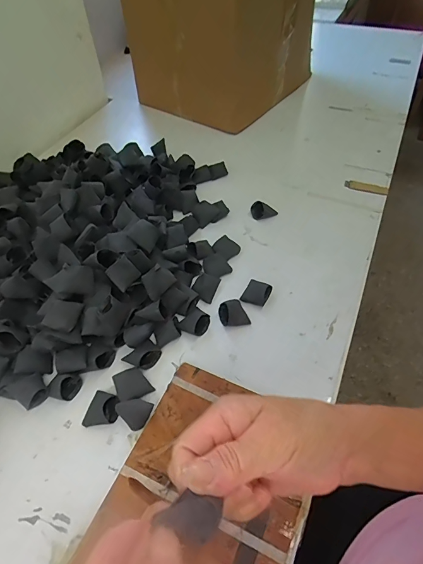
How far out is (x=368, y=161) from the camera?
0.72 m

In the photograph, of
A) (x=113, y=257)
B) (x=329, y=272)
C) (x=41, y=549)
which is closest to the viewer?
(x=41, y=549)

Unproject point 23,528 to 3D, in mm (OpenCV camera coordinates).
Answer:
(-185, 243, 362)

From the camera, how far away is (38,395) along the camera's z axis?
0.42 m

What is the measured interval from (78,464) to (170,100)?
75.5 centimetres

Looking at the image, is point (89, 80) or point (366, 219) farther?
point (89, 80)

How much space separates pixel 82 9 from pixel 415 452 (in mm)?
965

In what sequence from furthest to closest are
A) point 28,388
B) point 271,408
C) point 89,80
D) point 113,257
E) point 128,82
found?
point 128,82
point 89,80
point 113,257
point 28,388
point 271,408

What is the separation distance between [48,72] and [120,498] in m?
0.82

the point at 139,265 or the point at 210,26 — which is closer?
the point at 139,265

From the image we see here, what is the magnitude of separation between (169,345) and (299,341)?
172 mm

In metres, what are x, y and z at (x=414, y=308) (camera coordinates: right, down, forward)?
(0.745, 0.096, 1.352)

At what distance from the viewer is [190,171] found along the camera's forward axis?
685mm

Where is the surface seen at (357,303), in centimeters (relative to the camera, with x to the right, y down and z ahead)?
(20.4, 3.0, 51.7)

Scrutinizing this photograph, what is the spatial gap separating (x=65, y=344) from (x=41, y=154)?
586 millimetres

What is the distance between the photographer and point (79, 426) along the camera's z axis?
1.388 ft

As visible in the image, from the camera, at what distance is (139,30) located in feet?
2.52

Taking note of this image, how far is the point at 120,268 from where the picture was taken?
1.548ft

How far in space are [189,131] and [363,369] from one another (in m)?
0.95

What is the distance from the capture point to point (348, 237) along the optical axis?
0.60m

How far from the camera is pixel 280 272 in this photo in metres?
0.56

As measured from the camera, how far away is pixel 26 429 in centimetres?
42.0

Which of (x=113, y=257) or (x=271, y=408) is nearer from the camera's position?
(x=271, y=408)
